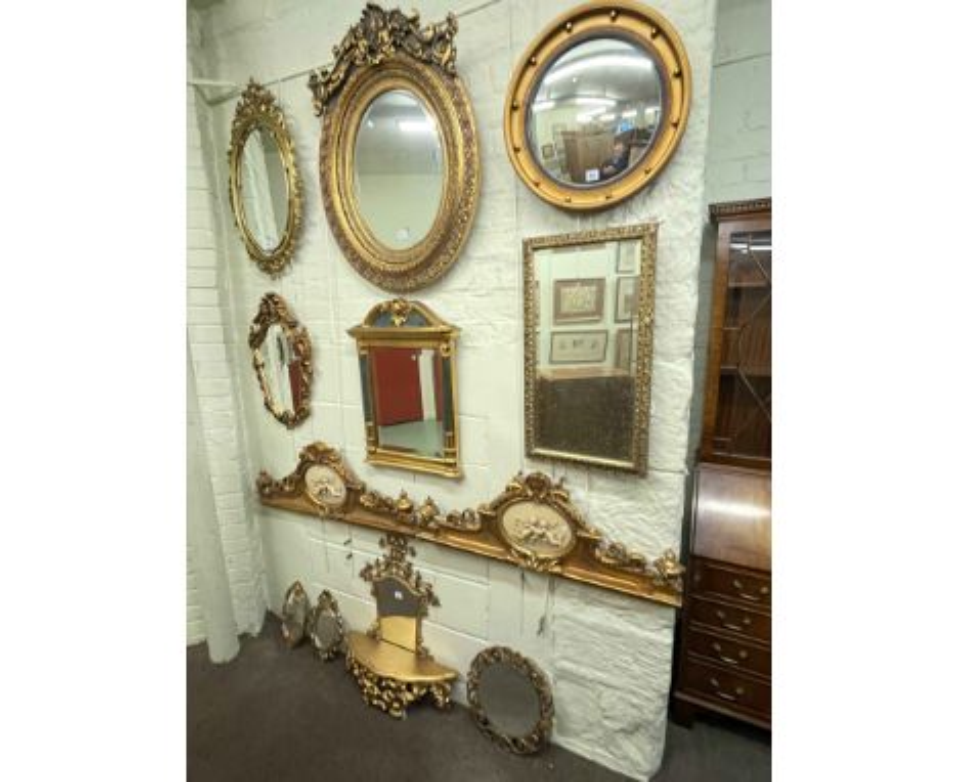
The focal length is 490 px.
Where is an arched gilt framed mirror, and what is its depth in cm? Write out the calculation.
Location: (265, 181)
Edges: (252, 80), (273, 275)
Apparent size = sqrt((273 - 252)^2 + (275 - 80)^2) = 196 px
True size: about 87.0 cm
Depth = focal length * true size / apparent size = 490 * 87.0 / 196 = 217.5 cm
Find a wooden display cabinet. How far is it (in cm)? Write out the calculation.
Location: (739, 338)
Edges: (735, 463), (746, 201)
Apparent size = sqrt((746 - 735)^2 + (463 - 201)^2) = 262 px
True size: about 106.6 cm
Depth = focal length * true size / apparent size = 490 * 106.6 / 262 = 199.4 cm
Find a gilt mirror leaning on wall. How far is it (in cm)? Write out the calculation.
Location: (590, 344)
Edges: (588, 463), (592, 232)
Apparent size = sqrt((592 - 588)^2 + (463 - 232)^2) = 231 px
True size: about 80.3 cm
Depth = focal length * true size / apparent size = 490 * 80.3 / 231 = 170.3 cm
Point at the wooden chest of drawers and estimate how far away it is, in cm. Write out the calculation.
Location: (727, 598)
Edges: (723, 713), (733, 467)
Apparent size = sqrt((733 - 723)^2 + (713 - 467)^2) = 246 px
True size: about 97.0 cm
Depth = focal length * true size / apparent size = 490 * 97.0 / 246 = 193.2 cm
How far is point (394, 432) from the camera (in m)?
2.137
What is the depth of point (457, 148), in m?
1.740
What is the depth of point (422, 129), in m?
1.813
